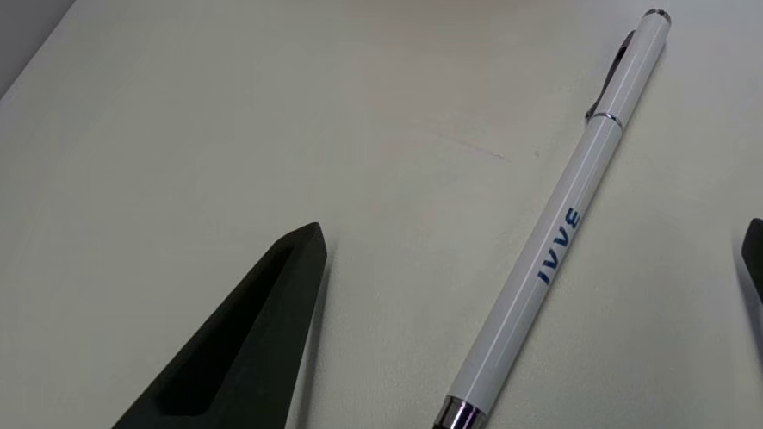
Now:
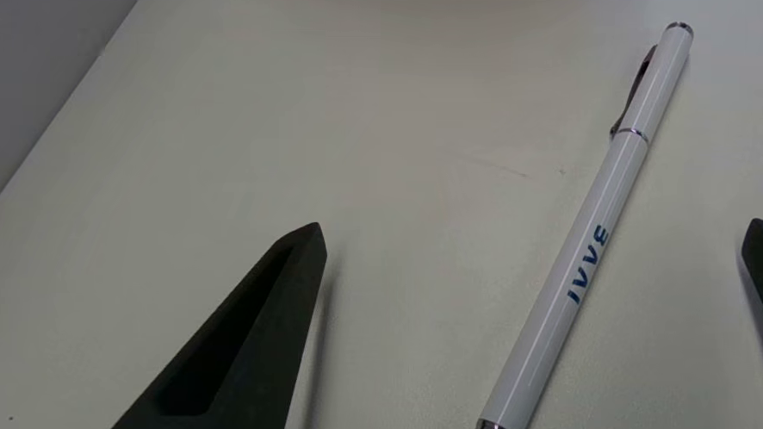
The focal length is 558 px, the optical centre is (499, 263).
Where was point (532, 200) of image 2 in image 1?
[506, 181]
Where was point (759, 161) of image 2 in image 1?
[730, 150]
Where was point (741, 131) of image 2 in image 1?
[713, 119]
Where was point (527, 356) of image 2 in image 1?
[496, 334]
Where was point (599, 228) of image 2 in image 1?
[571, 211]
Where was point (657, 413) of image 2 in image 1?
[622, 393]
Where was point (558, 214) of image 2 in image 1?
[531, 196]
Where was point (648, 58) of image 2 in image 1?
[625, 43]
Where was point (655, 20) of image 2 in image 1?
[637, 6]
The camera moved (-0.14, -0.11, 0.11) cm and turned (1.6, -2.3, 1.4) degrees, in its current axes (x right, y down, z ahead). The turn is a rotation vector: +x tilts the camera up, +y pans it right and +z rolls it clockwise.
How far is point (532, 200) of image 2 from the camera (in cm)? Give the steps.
Match in image 1: (506, 181)
Lens distortion: small
Corrected for the turn = (506, 181) rotated by (-1.6, 2.3, -1.4) degrees = (527, 196)
Shift in x = 527 - 532 = -5 px, too small to triangulate
Estimated depth ~ 14.4 cm
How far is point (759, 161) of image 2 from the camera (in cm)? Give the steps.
Match in image 1: (730, 150)
Lens distortion: small
Corrected for the turn = (730, 150) rotated by (-1.6, 2.3, -1.4) degrees = (753, 158)
Shift in x = 753 - 759 = -6 px, too small to triangulate
Estimated depth ~ 14.7 cm
